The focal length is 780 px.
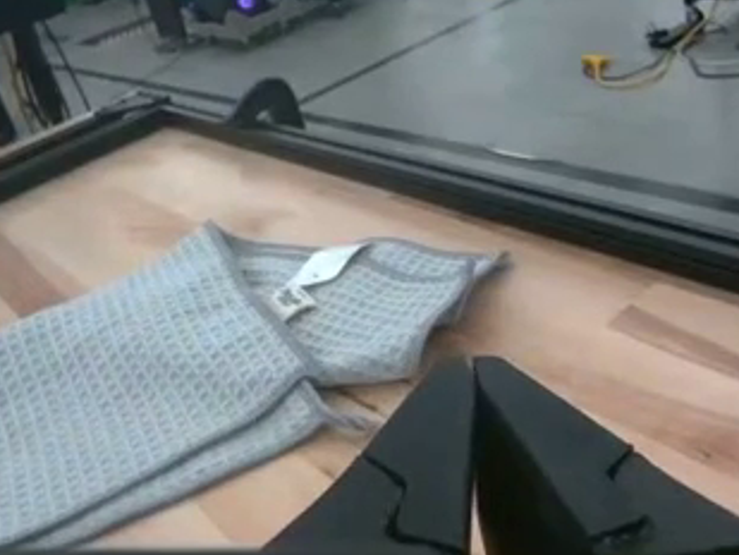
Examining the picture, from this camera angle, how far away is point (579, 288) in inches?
14.77

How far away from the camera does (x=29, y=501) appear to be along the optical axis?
0.335 metres

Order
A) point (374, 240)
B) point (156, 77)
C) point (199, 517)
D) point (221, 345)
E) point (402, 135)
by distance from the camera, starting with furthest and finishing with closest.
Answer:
1. point (156, 77)
2. point (402, 135)
3. point (374, 240)
4. point (221, 345)
5. point (199, 517)

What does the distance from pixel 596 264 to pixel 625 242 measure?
0.70 inches

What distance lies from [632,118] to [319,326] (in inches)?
97.58

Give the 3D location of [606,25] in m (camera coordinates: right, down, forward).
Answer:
(1.088, -1.158, 3.483)

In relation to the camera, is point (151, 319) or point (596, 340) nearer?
point (596, 340)

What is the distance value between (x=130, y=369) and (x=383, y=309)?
0.128 meters

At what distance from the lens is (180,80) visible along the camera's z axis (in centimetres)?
452.6

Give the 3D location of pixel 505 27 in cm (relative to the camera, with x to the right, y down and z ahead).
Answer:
(68.4, -124.9, 381.4)

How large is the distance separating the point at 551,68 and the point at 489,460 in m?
3.320

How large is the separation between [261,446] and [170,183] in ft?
1.167

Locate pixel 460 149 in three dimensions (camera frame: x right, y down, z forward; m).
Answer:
(0.326, -0.456, 2.744)

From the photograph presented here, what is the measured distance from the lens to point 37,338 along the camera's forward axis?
411 millimetres

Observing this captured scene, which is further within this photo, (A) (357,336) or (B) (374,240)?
(B) (374,240)

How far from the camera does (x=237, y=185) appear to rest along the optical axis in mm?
593

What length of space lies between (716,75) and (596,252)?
269.2 cm

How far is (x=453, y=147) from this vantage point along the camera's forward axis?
9.108 ft

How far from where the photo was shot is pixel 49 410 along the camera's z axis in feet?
1.249

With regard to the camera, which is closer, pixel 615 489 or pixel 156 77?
pixel 615 489

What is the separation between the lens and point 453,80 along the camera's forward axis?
3379 millimetres

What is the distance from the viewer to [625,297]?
0.361m

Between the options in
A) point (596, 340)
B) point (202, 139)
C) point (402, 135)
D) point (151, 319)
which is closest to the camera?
point (596, 340)
